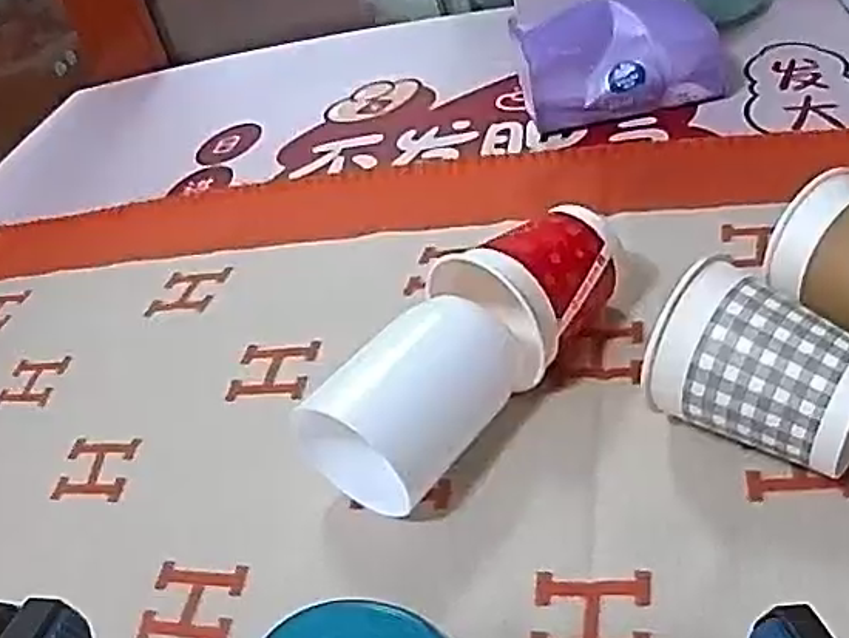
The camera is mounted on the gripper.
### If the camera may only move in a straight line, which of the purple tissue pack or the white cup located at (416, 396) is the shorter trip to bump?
the white cup

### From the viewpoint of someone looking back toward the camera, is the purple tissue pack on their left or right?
left

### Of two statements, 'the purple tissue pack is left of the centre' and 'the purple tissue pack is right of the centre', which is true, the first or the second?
the second

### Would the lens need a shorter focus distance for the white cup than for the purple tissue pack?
yes

